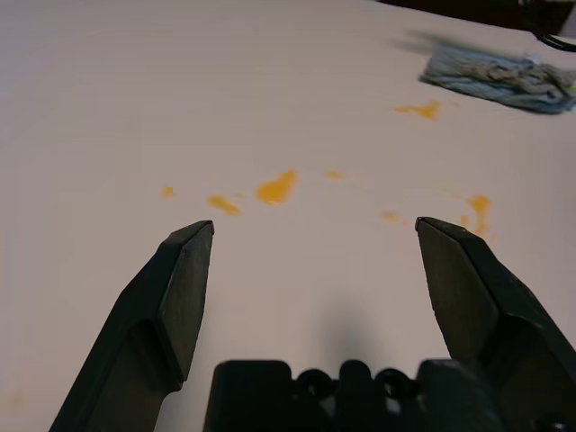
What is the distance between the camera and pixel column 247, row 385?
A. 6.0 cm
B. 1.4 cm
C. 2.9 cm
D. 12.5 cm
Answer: A
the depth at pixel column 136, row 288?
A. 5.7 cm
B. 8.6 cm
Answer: B
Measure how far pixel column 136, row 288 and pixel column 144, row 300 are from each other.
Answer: 0.5 cm
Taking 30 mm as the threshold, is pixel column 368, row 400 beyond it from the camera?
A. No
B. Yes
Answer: B
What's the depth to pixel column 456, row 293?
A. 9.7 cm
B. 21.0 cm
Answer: A
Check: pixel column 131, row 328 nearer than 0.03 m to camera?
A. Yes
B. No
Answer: B
